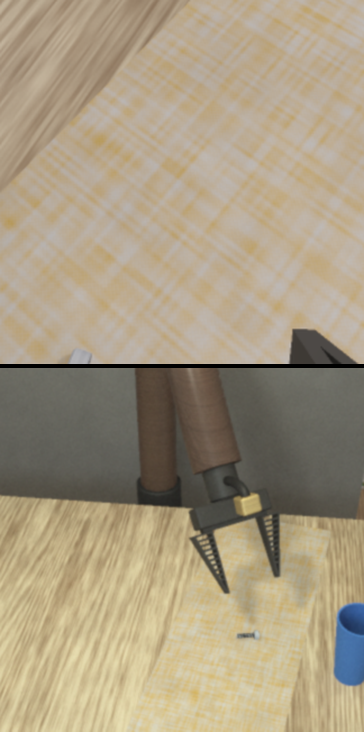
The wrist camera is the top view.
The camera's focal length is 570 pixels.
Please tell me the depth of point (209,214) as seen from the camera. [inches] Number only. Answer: 9.7
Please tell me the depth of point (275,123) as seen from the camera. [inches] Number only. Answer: 10.5
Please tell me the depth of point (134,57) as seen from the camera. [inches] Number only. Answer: 10.8
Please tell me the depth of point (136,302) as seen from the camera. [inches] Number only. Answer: 9.0
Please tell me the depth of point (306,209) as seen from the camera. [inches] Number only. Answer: 9.9
